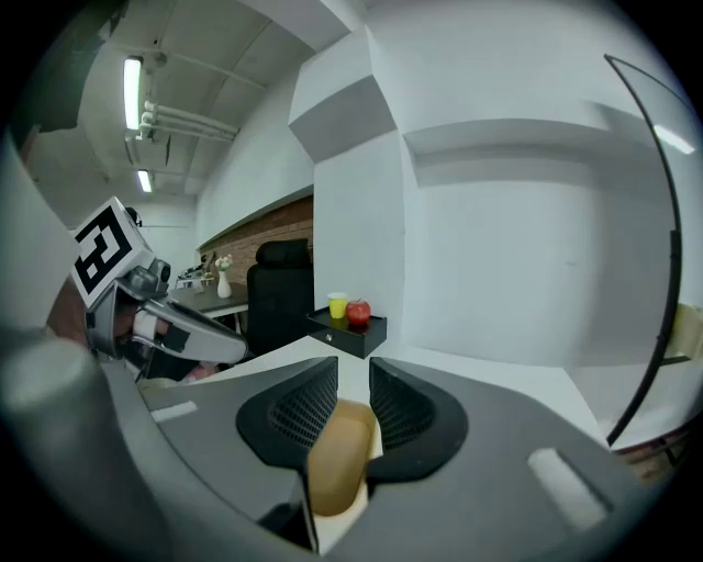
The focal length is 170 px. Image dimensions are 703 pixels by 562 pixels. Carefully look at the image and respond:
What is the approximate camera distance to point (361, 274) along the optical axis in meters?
0.568

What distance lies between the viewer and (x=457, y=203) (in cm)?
51.7

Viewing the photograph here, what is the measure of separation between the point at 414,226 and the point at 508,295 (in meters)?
0.406

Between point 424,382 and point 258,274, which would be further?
point 258,274

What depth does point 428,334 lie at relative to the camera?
0.614 metres

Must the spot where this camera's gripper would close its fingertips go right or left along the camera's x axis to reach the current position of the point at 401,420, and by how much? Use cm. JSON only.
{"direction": "right", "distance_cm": 3.1}

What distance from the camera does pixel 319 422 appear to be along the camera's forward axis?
79 millimetres

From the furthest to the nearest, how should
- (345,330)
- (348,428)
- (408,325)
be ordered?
(408,325), (345,330), (348,428)

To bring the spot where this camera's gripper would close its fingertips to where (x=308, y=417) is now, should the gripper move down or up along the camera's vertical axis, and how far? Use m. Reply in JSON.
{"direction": "down", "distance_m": 0.024}

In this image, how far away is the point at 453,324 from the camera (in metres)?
0.558

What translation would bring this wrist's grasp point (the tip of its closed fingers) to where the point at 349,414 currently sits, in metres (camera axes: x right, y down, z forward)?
(-0.001, 0.165, 0.112)

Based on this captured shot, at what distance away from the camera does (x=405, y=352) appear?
44.2 centimetres

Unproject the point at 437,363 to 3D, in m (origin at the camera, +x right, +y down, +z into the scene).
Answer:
(0.218, 0.228, 0.379)

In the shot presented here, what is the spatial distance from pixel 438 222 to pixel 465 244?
12.5cm

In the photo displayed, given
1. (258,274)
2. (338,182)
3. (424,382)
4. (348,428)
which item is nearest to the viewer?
(424,382)

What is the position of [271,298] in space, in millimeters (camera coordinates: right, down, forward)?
(-475, 120, 889)

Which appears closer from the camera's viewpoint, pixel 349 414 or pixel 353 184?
pixel 349 414

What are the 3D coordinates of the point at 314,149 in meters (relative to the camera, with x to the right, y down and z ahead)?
(-0.171, -0.545, 0.597)

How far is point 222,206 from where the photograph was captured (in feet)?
5.764

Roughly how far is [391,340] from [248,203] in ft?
4.968

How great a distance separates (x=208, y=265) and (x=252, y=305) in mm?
2834

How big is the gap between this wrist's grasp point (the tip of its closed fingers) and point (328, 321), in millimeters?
429

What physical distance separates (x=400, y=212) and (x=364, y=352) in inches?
16.37

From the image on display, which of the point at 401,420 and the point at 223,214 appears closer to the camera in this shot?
the point at 401,420

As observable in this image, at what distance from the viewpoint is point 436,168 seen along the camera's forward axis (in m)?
0.537

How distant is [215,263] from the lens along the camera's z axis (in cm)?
102.4

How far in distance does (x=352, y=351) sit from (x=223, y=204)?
95.28 inches
